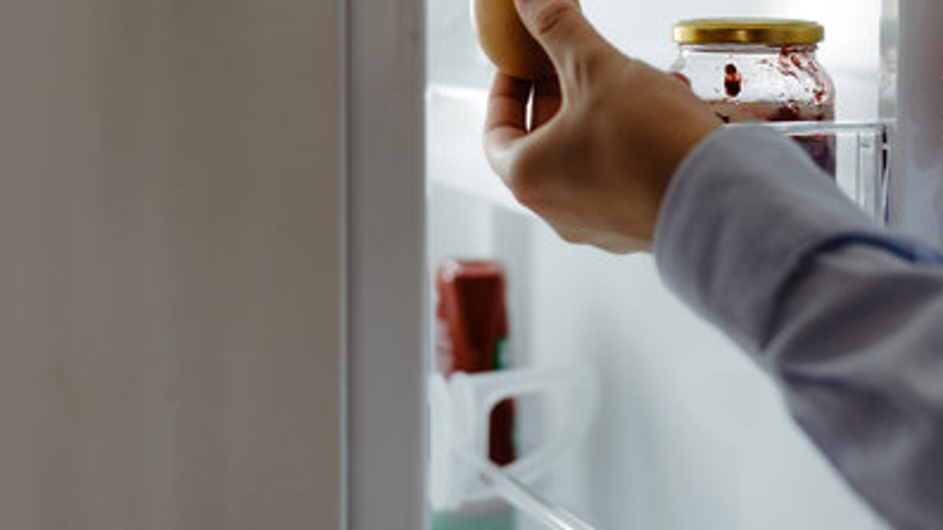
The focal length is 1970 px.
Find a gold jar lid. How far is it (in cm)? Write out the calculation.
Location: (749, 32)
Opposite edges: (673, 32), (825, 32)
Apparent size = 825 - 673 = 152 px
Actual size: about 6.7 cm
Depth = focal length * actual size / apparent size = 1970 * 6.7 / 152 = 86.8 cm
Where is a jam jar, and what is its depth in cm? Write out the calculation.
Location: (761, 74)
Opposite edges: (675, 24), (832, 117)
Apparent size = sqrt((832 - 675)^2 + (117 - 24)^2) = 182 px
Actual size: about 8.1 cm
Depth = focal length * actual size / apparent size = 1970 * 8.1 / 182 = 87.7 cm
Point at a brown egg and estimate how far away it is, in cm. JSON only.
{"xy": [504, 15], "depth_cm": 86.3}
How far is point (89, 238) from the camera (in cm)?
69.0
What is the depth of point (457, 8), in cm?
116.2
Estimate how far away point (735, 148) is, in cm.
70.8
